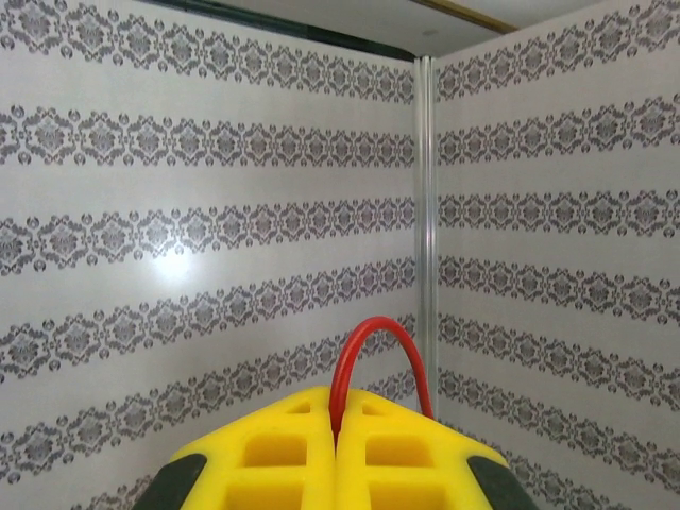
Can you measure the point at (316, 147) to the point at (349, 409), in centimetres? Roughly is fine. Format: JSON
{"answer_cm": 73}

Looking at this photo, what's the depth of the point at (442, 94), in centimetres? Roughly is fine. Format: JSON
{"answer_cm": 88}

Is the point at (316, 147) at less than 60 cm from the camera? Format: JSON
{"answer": false}

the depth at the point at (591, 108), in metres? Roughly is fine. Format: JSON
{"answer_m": 0.67}

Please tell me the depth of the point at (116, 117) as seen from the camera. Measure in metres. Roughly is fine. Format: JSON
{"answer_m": 0.57}

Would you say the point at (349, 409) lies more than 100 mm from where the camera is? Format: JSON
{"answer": false}

